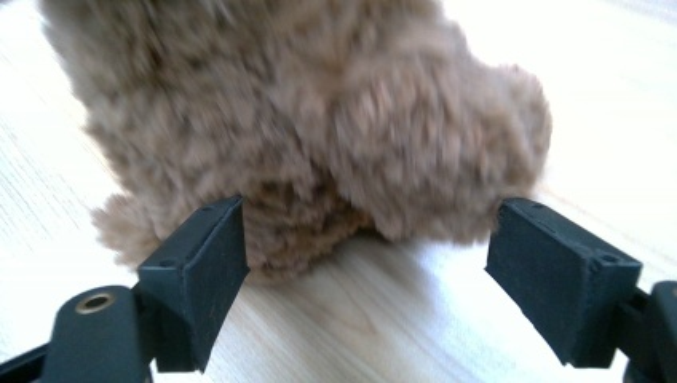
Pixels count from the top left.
* **closest between the spot at (x=583, y=134) and the brown teddy bear at (x=312, y=120):** the brown teddy bear at (x=312, y=120)
* **larger camera distance the spot at (x=37, y=94) or the spot at (x=270, y=75):** the spot at (x=37, y=94)
* **range to the spot at (x=459, y=326):** 6 inches
* **estimated 3D distance, the spot at (x=583, y=134) to the spot at (x=270, y=75):** 9 inches
* **the spot at (x=503, y=118) range from camera:** 4 inches
* **the spot at (x=342, y=227) depth:** 6 inches
